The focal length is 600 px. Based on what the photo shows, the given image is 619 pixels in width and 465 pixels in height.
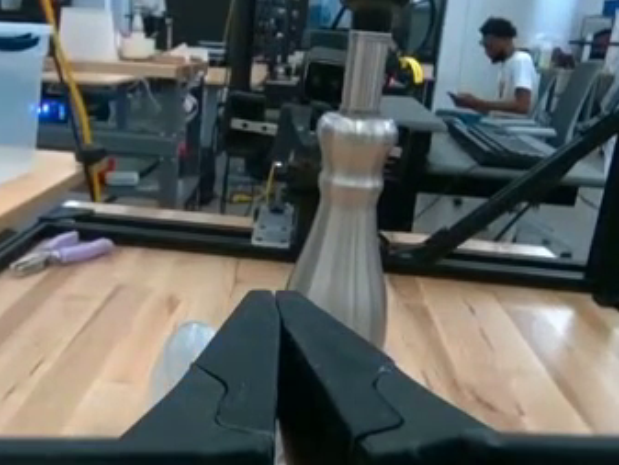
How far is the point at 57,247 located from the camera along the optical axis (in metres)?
0.64

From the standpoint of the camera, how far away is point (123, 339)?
51.1 centimetres

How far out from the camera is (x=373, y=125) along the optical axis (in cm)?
27.0

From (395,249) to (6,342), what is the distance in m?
0.44

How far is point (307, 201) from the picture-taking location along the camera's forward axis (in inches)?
29.07

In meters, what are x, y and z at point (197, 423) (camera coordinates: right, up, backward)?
(-0.011, -0.019, -0.059)

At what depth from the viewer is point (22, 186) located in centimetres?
79.9

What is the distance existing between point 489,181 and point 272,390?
1.00m

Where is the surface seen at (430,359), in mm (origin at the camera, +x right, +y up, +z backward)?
(104, -111, -547)

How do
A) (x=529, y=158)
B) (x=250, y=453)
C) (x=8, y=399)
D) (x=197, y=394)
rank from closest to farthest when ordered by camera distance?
(x=250, y=453), (x=197, y=394), (x=8, y=399), (x=529, y=158)

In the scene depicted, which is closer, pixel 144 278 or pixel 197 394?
pixel 197 394

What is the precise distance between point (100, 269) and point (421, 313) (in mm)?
345

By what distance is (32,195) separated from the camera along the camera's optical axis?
2.517 feet

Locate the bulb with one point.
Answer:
(182,361)

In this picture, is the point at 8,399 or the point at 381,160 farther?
the point at 8,399

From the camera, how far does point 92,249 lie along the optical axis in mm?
644

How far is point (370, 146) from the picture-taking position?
10.70 inches
